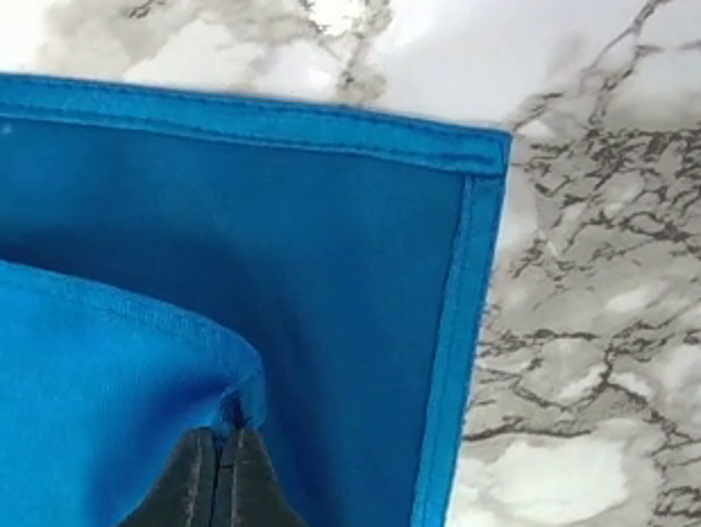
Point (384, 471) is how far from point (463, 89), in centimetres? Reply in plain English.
I'd say 8.6 centimetres.
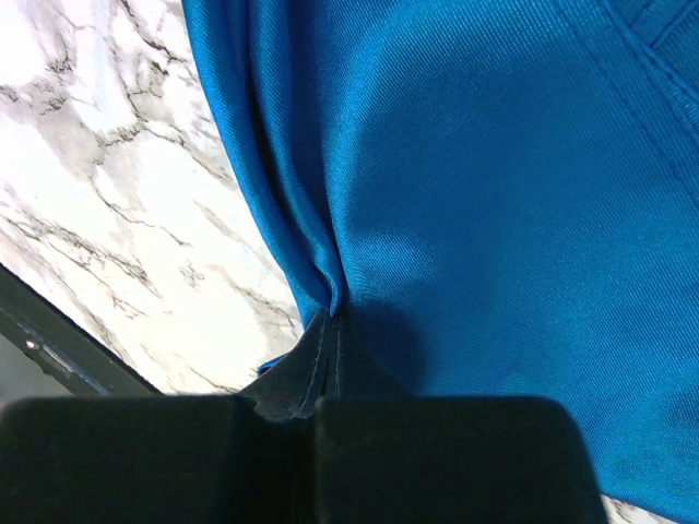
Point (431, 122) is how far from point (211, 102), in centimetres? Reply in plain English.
I'd say 5.9 centimetres.
